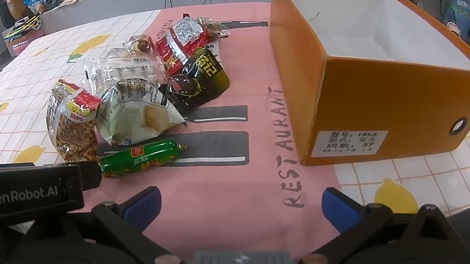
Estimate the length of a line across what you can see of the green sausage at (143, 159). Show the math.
Real size: about 2.2 cm
Edges: (139, 145), (146, 169)
Size in pixels = sqrt((146 - 139)^2 + (169 - 145)^2) = 25 px
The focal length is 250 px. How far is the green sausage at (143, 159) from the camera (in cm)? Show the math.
Distance from the camera = focal length * real size / size in pixels = 250 * 2.2 / 25 = 22.0 cm
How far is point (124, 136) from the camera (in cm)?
22.6
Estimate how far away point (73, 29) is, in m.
0.567
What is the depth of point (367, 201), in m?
0.190
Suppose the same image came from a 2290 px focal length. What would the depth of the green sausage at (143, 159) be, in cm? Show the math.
Distance from the camera = focal length * real size / size in pixels = 2290 * 2.2 / 25 = 201.5 cm
